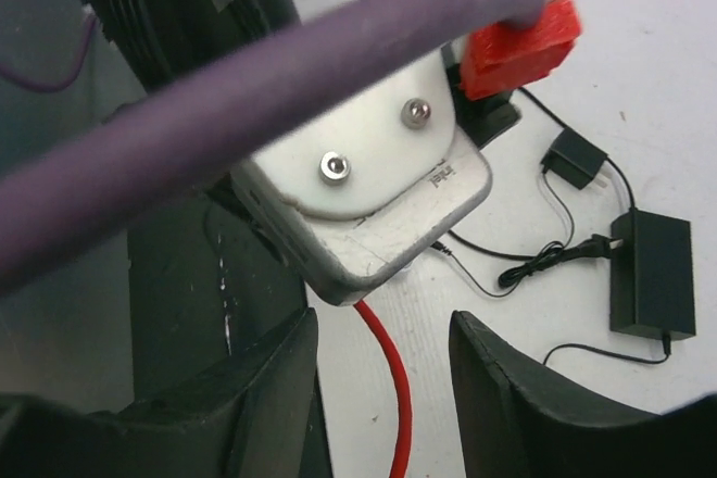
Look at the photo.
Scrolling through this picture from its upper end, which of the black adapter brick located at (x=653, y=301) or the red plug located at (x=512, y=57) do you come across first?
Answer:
The red plug.
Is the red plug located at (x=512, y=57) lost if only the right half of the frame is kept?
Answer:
No.
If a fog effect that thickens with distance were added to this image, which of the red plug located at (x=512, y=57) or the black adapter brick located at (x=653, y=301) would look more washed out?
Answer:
The black adapter brick.
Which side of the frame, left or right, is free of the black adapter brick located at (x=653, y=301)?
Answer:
Left.
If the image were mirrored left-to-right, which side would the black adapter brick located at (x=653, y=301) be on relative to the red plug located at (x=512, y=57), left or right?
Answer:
Left.
